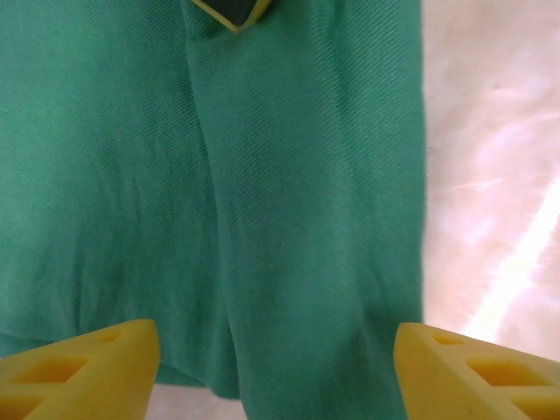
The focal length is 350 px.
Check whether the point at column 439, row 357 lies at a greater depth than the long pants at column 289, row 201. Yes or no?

no

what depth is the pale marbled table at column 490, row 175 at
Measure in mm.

128 mm or so.

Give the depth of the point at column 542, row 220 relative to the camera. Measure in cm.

The depth is 12.4 cm.

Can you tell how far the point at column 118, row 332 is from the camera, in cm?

The camera is 8.2 cm from the point at column 118, row 332.

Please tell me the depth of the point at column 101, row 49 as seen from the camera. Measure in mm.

Estimated at 155 mm.

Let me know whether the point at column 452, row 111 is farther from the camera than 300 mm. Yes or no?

no

